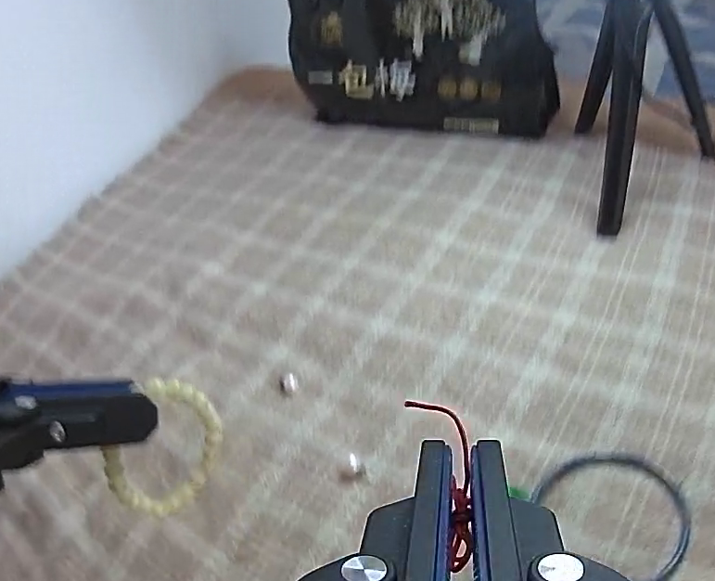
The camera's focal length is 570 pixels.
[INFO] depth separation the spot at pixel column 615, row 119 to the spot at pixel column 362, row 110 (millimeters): 179
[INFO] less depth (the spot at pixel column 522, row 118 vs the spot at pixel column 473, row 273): spot at pixel column 473, row 273
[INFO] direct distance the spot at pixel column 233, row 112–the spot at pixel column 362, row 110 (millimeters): 187
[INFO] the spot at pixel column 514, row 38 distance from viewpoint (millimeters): 395
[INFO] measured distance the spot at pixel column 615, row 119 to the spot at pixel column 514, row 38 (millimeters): 119
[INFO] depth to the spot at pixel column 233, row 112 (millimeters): 615
